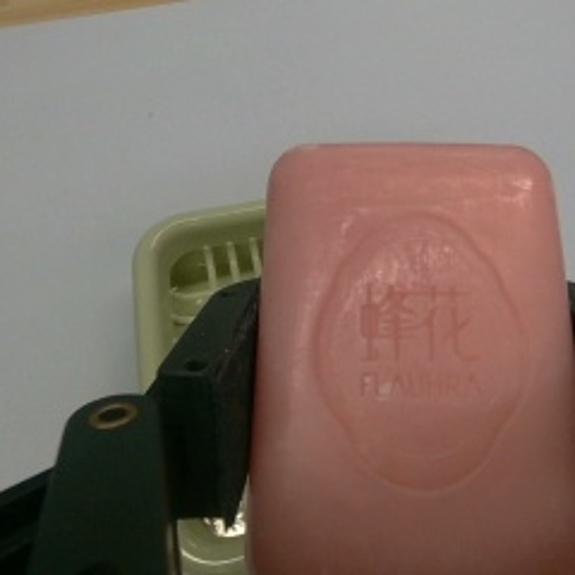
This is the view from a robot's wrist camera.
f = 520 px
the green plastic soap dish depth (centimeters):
19.6
